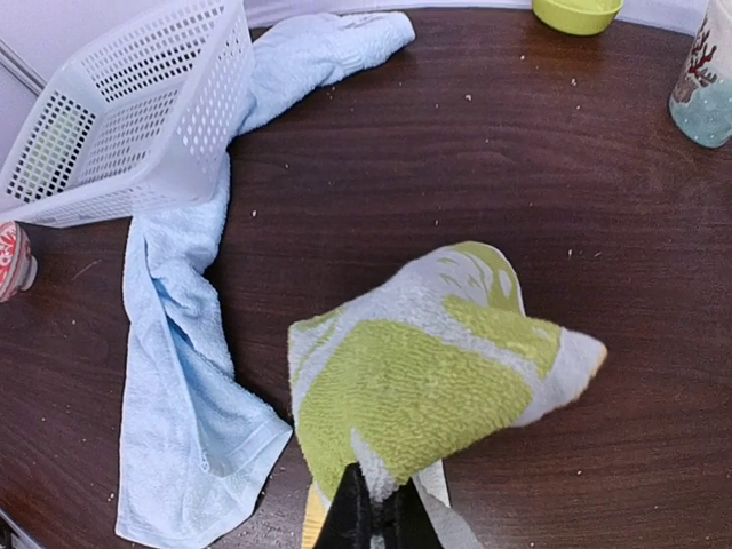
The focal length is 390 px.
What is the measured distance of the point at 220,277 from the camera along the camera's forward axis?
31.9cm

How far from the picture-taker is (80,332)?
1.100ft

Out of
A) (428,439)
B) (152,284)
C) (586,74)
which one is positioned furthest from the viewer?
(586,74)

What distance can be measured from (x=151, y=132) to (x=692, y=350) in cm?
58.7

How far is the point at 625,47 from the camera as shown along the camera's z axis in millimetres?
325

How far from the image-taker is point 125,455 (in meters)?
0.277

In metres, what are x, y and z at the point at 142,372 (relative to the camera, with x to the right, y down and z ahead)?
(-0.204, 0.089, 0.296)

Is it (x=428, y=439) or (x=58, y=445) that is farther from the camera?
(x=58, y=445)

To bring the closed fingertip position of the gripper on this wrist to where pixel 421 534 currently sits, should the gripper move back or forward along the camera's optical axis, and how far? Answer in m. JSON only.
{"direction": "back", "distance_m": 0.032}

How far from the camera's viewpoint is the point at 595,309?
0.824 feet

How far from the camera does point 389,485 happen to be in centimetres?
7.7

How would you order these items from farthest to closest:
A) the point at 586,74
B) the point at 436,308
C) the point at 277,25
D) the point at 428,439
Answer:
1. the point at 277,25
2. the point at 586,74
3. the point at 436,308
4. the point at 428,439

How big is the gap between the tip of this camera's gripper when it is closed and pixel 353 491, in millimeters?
19

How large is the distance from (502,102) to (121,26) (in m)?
0.450

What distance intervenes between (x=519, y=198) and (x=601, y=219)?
7.0 centimetres

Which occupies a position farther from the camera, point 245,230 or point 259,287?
point 245,230

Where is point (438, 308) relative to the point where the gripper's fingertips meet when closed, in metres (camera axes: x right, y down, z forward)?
(0.017, -0.045, 0.014)

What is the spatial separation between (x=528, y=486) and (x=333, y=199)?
0.269 metres

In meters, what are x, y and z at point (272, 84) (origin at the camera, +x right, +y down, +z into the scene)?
(-0.100, -0.189, 0.351)

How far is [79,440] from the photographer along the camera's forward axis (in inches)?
11.60

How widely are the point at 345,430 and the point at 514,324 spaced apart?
54 mm

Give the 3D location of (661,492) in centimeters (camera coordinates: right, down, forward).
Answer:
(21.1, 16.0, 19.5)

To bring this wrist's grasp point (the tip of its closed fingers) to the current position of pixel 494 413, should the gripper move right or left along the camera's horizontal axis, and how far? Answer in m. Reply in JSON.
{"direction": "right", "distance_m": 0.029}

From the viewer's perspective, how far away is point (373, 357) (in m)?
0.098

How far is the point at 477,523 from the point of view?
220 millimetres

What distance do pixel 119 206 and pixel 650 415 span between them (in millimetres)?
473

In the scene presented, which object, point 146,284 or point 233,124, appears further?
point 233,124
